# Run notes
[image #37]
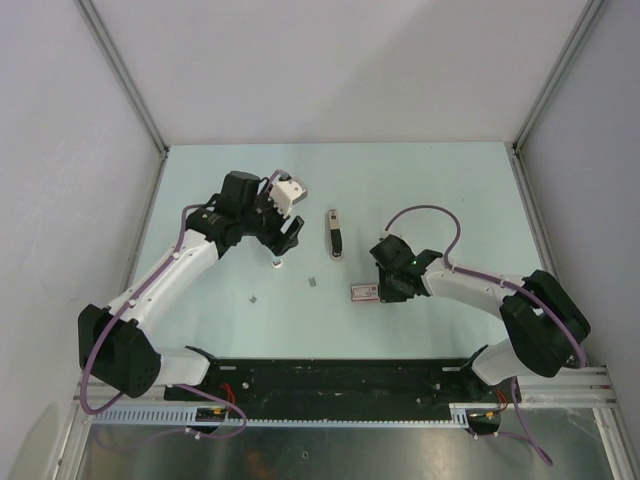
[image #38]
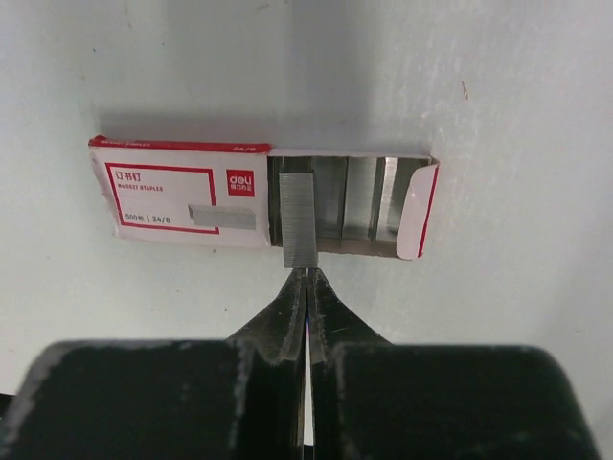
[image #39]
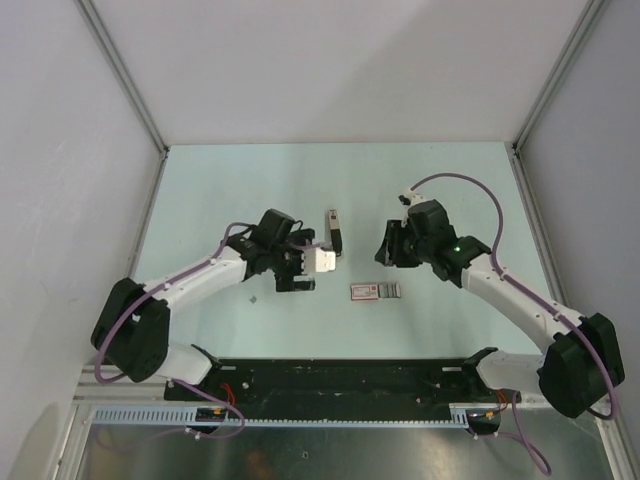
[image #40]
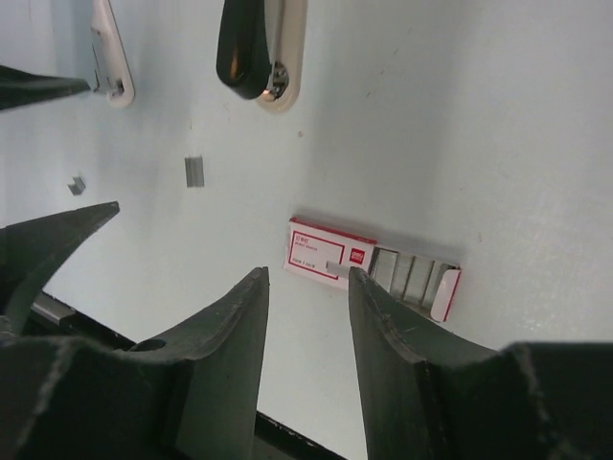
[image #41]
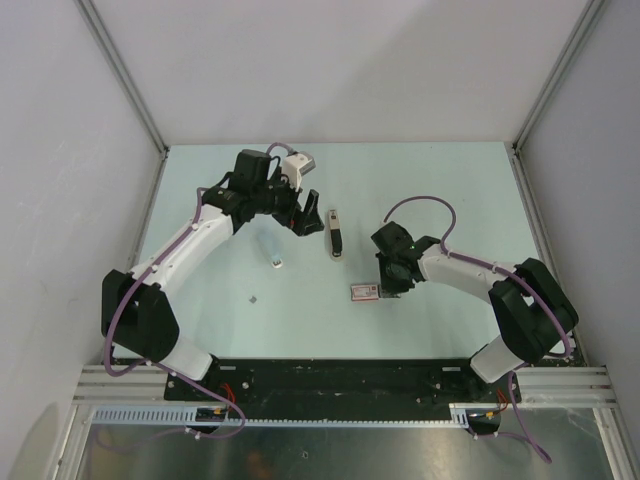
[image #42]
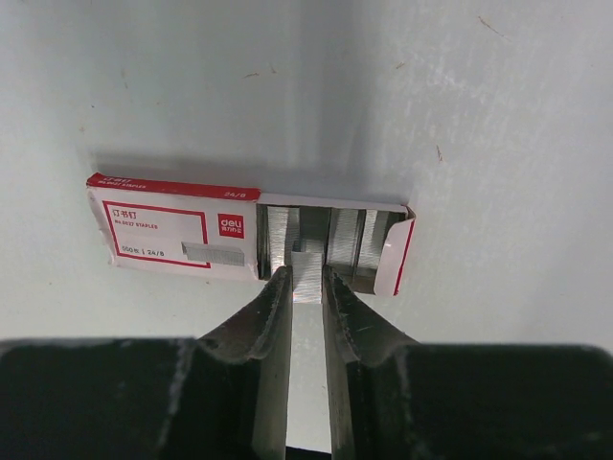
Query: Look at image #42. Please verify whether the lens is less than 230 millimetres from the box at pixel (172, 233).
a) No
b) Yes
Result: b
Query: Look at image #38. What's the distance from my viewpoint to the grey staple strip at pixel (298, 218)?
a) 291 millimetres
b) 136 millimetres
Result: b
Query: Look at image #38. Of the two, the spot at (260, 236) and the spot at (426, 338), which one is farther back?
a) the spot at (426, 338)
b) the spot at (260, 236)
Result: a
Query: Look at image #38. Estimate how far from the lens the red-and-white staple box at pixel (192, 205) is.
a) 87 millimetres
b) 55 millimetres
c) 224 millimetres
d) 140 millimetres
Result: d
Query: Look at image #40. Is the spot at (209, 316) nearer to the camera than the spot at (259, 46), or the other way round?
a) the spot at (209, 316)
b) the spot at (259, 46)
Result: a
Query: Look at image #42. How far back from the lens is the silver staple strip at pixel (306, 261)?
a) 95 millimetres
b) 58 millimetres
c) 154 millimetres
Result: c
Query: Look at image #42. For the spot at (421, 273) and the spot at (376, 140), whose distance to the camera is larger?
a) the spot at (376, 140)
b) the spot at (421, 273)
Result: b
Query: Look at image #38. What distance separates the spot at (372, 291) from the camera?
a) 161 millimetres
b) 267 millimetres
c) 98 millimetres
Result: a
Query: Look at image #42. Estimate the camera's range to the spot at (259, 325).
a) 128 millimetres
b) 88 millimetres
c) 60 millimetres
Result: b
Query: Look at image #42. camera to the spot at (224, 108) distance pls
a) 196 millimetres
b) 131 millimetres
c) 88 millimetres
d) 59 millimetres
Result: b
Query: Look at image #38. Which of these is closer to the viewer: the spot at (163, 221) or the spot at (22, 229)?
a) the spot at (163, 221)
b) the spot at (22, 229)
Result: a
